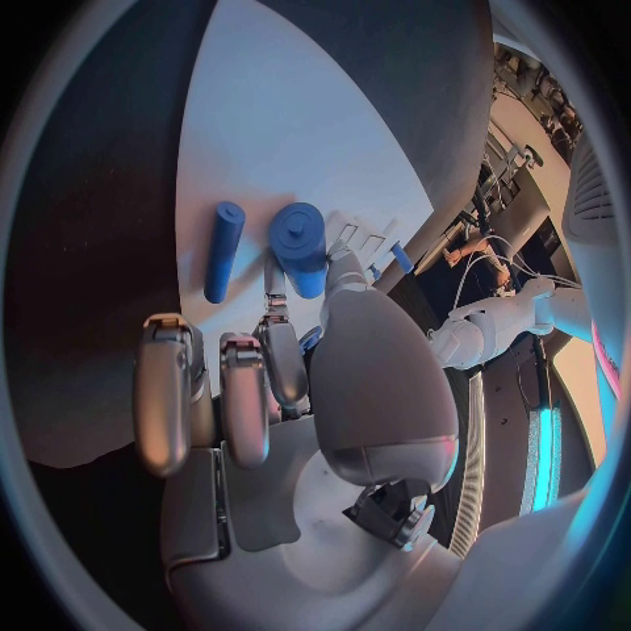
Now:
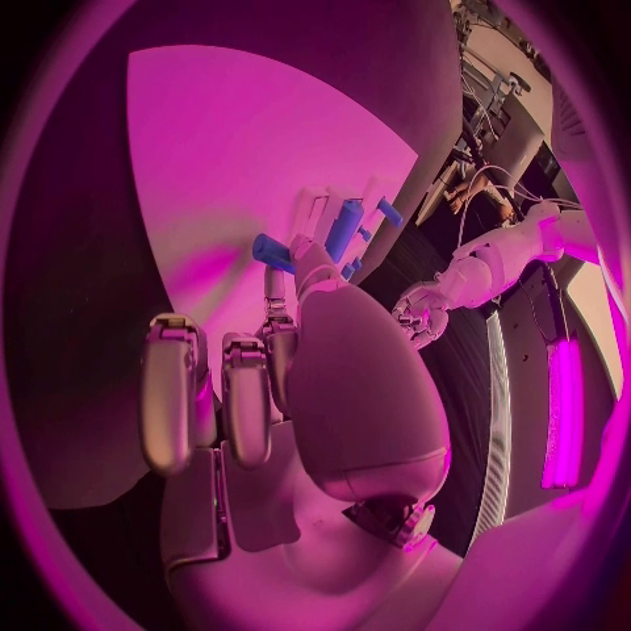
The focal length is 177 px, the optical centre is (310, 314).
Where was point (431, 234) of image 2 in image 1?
[426, 287]
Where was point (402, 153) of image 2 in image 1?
[422, 204]
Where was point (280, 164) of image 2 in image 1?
[323, 178]
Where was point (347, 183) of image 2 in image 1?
[372, 218]
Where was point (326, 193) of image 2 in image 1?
[355, 223]
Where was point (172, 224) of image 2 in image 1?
[205, 194]
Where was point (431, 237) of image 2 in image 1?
[426, 289]
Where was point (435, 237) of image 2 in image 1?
[430, 290]
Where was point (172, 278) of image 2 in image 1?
[187, 254]
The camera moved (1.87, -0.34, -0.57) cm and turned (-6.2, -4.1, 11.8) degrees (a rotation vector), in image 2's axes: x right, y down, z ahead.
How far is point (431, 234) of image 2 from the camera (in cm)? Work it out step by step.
Match in image 1: (426, 287)
Lens distortion: too large to triangulate
Depth by eye ≈ 195.9 cm
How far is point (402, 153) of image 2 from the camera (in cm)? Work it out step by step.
Match in image 1: (422, 204)
Lens distortion: too large to triangulate
Depth by eye ≈ 19.5 cm
